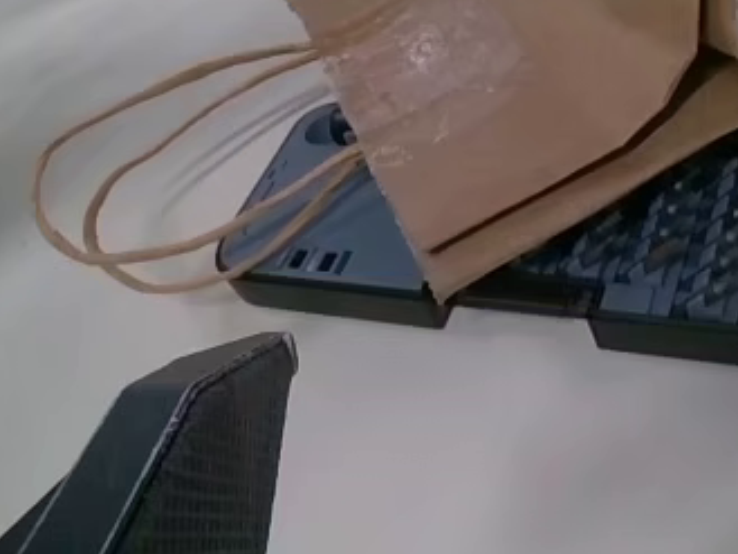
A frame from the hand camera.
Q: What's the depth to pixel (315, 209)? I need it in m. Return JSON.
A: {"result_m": 0.275}
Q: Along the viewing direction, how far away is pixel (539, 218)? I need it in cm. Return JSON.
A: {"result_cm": 22.2}
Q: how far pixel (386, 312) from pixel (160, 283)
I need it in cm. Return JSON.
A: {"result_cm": 9.3}
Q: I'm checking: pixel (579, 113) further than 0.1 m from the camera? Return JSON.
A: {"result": true}
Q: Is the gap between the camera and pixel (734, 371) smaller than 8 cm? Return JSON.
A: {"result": false}
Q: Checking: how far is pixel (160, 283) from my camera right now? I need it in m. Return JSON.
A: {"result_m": 0.304}
